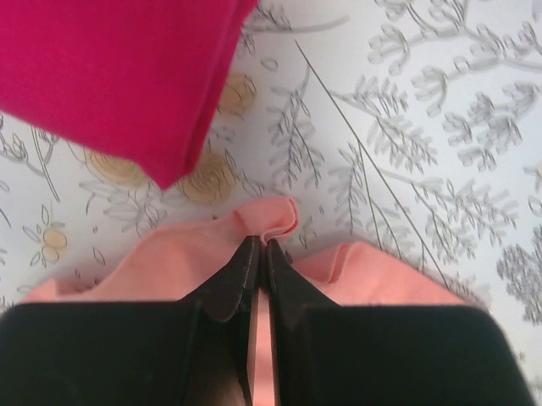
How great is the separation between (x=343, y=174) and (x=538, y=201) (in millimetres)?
86

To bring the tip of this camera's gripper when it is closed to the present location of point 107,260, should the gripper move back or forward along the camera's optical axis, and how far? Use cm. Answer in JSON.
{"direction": "forward", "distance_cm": 2.3}

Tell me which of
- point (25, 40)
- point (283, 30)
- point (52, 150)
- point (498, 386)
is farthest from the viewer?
point (52, 150)

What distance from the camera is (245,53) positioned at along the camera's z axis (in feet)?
0.447

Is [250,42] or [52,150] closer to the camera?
[250,42]

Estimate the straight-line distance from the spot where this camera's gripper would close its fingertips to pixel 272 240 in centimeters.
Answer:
0.7

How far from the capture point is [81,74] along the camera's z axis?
0.114 meters

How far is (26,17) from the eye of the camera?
0.107 m

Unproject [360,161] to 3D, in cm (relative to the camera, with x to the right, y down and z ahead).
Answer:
(4.2, -2.0, 14.6)

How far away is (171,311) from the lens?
0.036m

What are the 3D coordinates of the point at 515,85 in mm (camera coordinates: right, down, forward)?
(101, -48, 131)

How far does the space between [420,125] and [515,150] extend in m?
0.042

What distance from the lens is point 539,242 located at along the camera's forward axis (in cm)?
15.0

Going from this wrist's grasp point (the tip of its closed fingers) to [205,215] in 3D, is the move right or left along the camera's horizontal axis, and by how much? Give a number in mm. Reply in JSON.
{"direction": "left", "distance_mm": 27}

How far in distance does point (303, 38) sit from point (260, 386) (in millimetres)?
170

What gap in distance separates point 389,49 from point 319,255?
0.094 m

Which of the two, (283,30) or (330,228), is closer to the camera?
(283,30)

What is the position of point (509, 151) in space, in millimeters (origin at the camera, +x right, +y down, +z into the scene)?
(104, -23, 139)

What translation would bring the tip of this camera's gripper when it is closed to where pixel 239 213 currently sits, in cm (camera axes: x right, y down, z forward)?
(-1.0, -1.4, 0.7)

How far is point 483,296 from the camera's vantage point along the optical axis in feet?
0.527

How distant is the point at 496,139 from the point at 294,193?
0.088m

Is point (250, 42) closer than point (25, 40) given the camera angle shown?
No

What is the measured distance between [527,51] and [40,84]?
18.1cm

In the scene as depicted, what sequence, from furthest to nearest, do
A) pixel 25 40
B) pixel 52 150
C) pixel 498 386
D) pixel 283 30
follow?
1. pixel 52 150
2. pixel 283 30
3. pixel 25 40
4. pixel 498 386

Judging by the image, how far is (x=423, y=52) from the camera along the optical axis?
0.428 ft

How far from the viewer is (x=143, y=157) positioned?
12.2cm

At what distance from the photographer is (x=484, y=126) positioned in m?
0.137
